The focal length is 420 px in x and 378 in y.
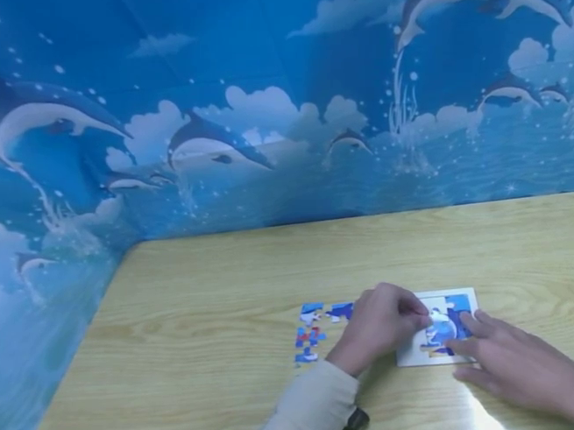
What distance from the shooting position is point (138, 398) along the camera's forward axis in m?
0.577

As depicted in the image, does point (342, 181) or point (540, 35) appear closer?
point (540, 35)

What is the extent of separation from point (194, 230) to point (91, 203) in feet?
0.516

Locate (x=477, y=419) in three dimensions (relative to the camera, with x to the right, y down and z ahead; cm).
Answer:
(19.9, 24.0, 40.2)

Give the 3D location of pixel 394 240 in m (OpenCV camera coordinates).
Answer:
(0.166, 0.044, 0.626)

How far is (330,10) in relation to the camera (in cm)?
44.1

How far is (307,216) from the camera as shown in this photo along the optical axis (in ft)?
2.350

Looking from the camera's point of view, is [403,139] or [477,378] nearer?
[477,378]

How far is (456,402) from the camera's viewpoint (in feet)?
1.382

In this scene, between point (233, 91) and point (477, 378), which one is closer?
point (477, 378)

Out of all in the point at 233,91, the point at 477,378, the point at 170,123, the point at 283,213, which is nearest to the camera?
the point at 477,378

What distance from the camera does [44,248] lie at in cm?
64.6

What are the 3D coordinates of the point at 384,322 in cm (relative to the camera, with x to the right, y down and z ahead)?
(10.5, 13.0, 43.5)

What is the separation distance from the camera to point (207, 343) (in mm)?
596

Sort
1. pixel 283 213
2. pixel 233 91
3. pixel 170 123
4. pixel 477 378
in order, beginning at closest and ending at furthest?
pixel 477 378, pixel 233 91, pixel 170 123, pixel 283 213

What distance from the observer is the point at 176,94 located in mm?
573

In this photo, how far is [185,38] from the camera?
511 millimetres

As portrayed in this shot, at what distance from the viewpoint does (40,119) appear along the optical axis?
61.0 centimetres

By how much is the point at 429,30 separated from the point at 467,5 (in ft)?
0.154

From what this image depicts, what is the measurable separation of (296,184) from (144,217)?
295 mm

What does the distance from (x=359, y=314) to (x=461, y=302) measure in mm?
154

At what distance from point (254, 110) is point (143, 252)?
38.3 centimetres

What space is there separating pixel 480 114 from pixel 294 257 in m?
0.357
